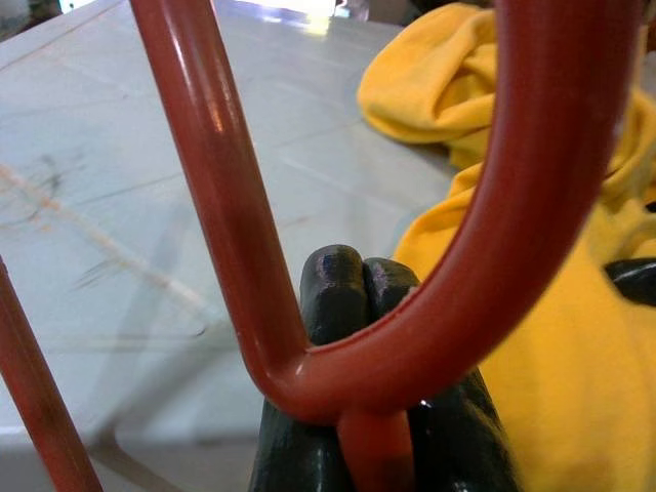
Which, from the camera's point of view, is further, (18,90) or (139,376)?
(18,90)

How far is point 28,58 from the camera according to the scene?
1.095 ft

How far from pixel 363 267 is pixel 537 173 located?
0.160 ft

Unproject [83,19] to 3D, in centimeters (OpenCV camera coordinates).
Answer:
(-27.6, -25.2, 45.7)

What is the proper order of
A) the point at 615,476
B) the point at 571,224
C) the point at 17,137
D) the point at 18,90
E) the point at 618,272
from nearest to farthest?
the point at 571,224 < the point at 615,476 < the point at 618,272 < the point at 17,137 < the point at 18,90

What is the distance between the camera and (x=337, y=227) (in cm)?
20.0

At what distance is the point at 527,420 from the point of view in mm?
126

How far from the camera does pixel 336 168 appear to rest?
24.8cm

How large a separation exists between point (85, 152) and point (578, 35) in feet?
0.799

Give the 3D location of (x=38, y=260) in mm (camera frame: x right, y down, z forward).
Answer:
(-110, 5, 155)

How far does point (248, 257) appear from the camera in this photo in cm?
5.6

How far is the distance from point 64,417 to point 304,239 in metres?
0.113

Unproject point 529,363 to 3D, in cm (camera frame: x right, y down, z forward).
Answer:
(6.5, 3.9, 13.8)

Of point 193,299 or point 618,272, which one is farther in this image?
point 618,272

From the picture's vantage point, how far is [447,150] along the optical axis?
0.291 metres

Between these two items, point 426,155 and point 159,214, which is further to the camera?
point 426,155

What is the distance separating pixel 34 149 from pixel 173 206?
0.096 m

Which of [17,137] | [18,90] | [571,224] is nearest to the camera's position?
[571,224]

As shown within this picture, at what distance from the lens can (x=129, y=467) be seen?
111 mm

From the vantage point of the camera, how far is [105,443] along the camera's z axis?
0.109 metres

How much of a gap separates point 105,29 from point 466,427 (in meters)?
0.528

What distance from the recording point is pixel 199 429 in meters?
0.113

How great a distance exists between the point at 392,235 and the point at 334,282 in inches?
4.87
